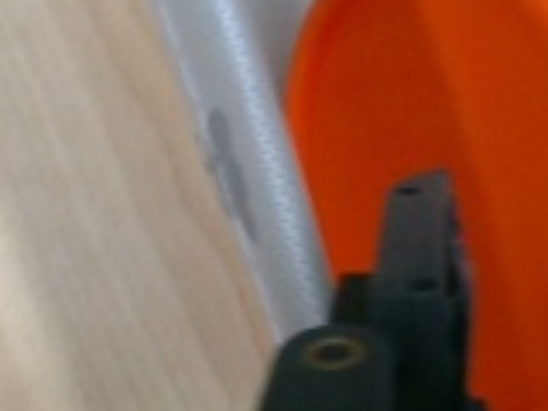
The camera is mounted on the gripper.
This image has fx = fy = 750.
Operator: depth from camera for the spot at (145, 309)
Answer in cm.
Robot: 28.8 centimetres
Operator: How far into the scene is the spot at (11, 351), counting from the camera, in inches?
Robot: 11.4 inches
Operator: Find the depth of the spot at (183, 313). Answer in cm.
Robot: 28.8 centimetres
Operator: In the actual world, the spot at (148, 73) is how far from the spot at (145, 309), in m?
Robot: 0.085 metres
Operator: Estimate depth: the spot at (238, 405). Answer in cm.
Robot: 29.1 centimetres
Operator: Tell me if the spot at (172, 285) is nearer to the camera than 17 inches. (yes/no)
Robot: yes
